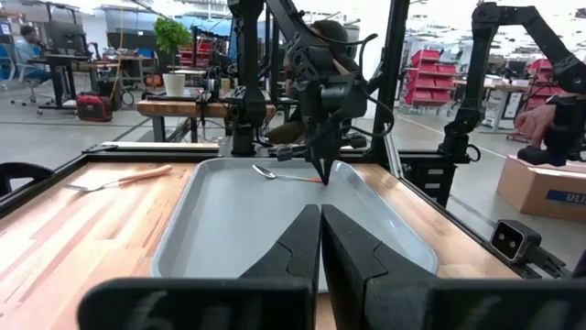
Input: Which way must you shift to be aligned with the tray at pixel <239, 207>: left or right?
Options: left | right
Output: left
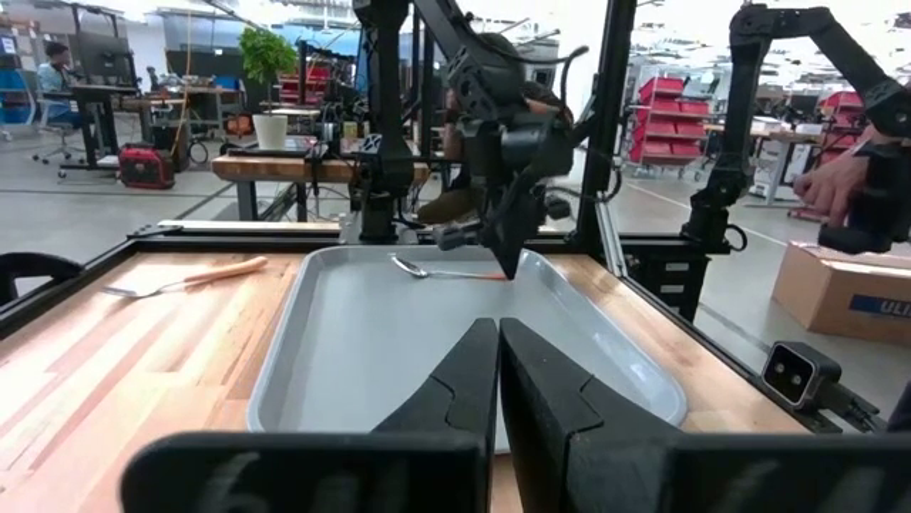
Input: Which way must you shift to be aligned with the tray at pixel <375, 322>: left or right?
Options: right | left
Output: left
